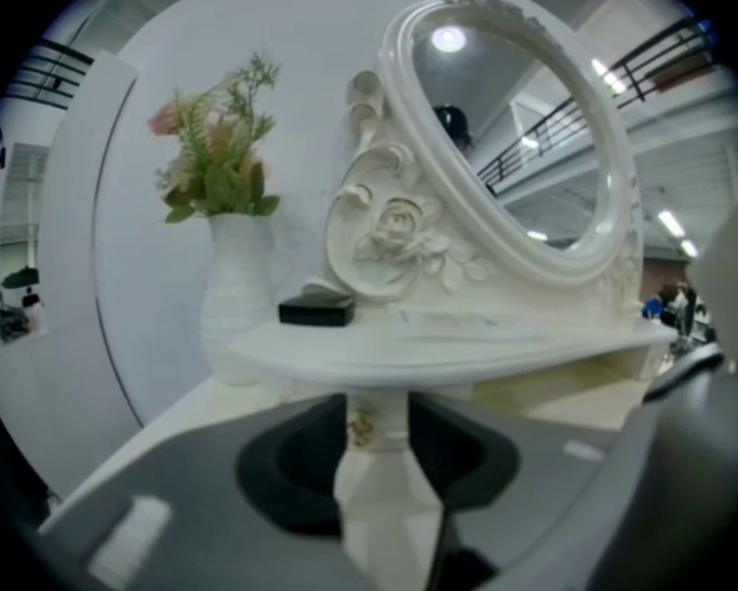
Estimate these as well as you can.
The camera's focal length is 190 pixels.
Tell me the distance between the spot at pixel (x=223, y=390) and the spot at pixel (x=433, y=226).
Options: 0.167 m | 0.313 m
0.313 m
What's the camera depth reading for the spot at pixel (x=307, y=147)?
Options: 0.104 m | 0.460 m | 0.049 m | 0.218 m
0.218 m
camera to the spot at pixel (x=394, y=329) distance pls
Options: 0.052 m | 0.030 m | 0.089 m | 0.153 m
0.153 m
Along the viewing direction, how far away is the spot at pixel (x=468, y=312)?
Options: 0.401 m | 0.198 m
0.198 m
